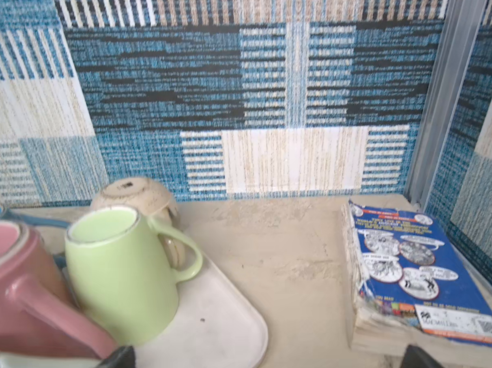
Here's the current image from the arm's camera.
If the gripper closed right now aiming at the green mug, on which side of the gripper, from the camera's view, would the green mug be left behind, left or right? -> left
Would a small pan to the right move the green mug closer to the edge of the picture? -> yes
